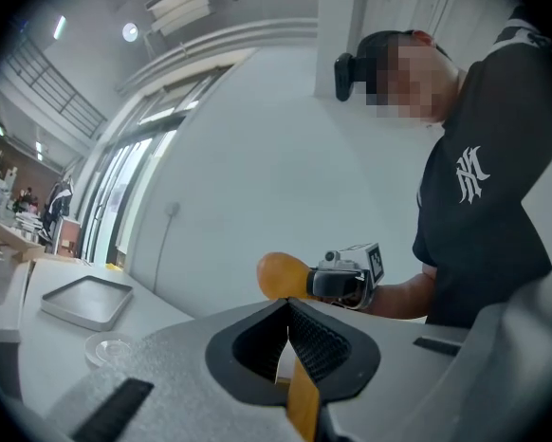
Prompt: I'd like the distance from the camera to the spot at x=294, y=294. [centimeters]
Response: 14.4 cm

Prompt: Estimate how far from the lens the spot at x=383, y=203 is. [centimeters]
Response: 68.1 cm

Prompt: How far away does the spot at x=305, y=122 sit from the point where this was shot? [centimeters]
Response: 90.4 cm

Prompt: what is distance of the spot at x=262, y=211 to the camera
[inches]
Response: 29.5 in

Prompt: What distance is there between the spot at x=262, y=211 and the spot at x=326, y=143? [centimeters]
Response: 60.4 cm

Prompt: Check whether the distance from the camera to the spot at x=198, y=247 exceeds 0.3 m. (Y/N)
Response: Y

